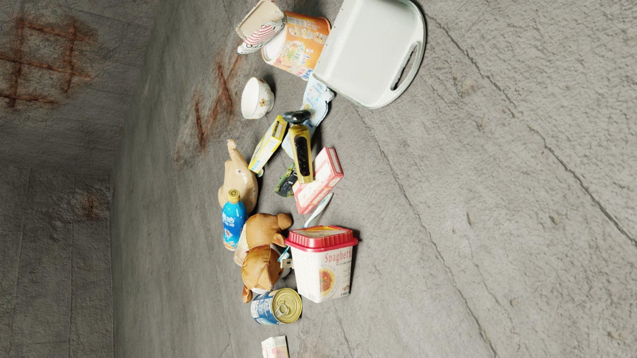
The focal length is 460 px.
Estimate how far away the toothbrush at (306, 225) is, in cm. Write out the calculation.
Edges: (332, 192), (279, 262)
Physical size across the line of sight ≈ 18.5 cm
Apparent size = √((332 - 279)² + (262 - 192)²) = 88 px
Depth = focal length · physical size / apparent size = 460 · 18.5 / 88 = 96.7 cm
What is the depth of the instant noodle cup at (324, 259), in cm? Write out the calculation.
Edges: (318, 225), (318, 303)
Physical size across the line of sight ≈ 14.8 cm
Apparent size = 303 - 225 = 78 px
Depth = focal length · physical size / apparent size = 460 · 14.8 / 78 = 87.3 cm
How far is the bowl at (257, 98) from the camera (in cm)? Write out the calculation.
Edges: (255, 77), (255, 119)
Physical size across the line of sight ≈ 11.4 cm
Apparent size = 119 - 77 = 42 px
Depth = focal length · physical size / apparent size = 460 · 11.4 / 42 = 124.9 cm
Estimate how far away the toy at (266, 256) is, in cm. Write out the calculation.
Edges: (258, 213), (248, 302)
Physical size across the line of sight ≈ 20.7 cm
Apparent size = √((258 - 248)² + (302 - 213)²) = 90 px
Depth = focal length · physical size / apparent size = 460 · 20.7 / 90 = 105.8 cm
